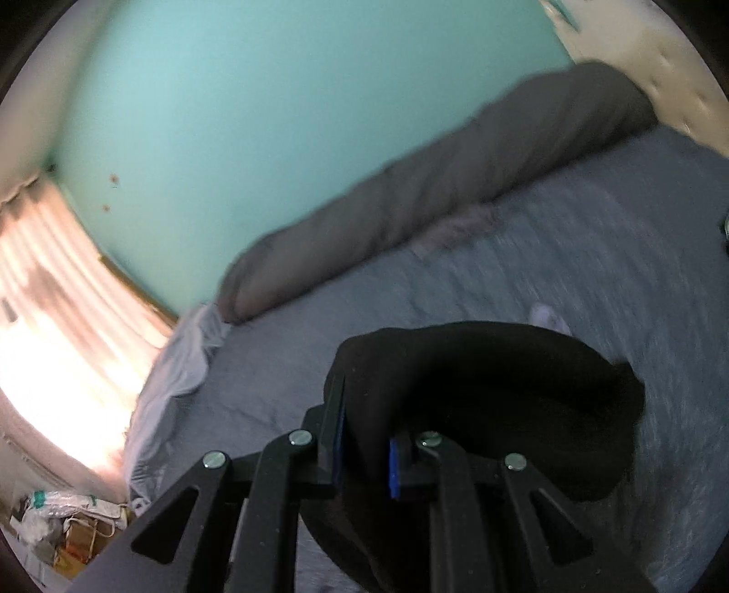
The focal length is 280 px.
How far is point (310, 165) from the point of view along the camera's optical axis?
1002 millimetres

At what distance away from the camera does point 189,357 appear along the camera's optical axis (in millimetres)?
1190

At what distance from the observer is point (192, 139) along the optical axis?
92.3 centimetres

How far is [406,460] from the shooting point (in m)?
0.072

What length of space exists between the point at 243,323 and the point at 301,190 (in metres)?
0.642

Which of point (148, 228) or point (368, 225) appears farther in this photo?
point (148, 228)

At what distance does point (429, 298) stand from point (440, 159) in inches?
17.39

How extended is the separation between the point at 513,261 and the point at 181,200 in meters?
1.480

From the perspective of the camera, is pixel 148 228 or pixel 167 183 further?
pixel 148 228

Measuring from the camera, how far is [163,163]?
998 millimetres

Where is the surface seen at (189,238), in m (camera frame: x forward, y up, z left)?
(1.300, 0.419, 0.969)

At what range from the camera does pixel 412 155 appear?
800 millimetres

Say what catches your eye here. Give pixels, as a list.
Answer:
- black fabric garment (482,392)

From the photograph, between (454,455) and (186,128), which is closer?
(454,455)

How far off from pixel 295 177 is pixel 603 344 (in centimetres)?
115.3

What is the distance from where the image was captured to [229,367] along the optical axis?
3.318 feet

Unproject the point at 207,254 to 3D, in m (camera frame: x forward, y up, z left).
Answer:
(1.358, 0.330, 0.869)

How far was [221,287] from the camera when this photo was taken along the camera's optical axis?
3.719ft
